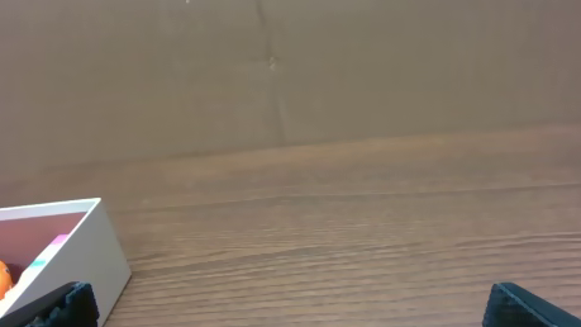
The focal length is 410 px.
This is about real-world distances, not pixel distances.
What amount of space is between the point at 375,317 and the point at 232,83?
0.401 meters

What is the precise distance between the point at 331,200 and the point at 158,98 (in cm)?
32.6

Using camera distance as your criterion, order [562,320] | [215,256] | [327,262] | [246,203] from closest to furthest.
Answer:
[562,320] → [327,262] → [215,256] → [246,203]

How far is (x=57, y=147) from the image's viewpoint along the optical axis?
697 millimetres

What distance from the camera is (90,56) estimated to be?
61.3 centimetres

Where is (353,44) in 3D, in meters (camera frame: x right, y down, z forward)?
(0.087, -0.163, 0.562)

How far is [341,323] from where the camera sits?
324 mm

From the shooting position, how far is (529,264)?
0.349 m

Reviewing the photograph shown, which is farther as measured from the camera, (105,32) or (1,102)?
(1,102)

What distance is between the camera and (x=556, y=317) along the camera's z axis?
0.245 ft

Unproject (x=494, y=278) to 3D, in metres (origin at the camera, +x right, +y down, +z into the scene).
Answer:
(0.169, 0.095, 0.342)

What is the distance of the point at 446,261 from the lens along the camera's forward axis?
36.7cm

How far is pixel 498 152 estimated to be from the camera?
524mm

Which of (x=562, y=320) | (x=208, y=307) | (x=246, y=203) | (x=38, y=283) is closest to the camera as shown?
(x=562, y=320)

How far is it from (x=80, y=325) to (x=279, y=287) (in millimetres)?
294

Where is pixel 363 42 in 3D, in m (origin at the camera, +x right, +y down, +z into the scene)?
(0.100, -0.165, 0.560)

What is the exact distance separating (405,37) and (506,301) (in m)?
0.515

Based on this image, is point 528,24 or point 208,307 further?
point 528,24

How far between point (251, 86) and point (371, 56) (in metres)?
0.178

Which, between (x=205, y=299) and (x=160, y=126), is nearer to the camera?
(x=205, y=299)

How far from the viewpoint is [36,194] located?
24.68 inches

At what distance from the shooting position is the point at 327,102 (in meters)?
0.605

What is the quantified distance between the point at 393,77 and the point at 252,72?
201mm
